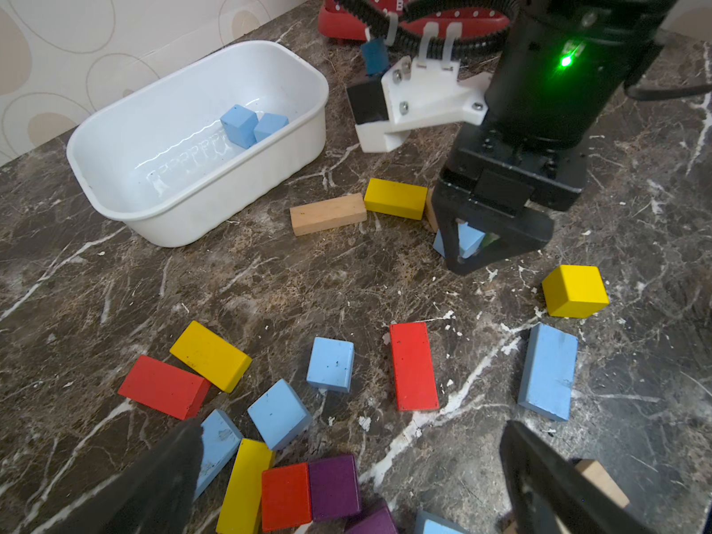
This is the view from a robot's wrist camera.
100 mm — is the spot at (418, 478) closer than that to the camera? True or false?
false
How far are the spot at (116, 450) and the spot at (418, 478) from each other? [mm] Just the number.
222
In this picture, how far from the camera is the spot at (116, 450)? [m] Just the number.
0.221
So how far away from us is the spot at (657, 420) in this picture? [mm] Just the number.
218
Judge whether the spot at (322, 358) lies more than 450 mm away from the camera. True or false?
false
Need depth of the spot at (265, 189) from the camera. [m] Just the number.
0.318
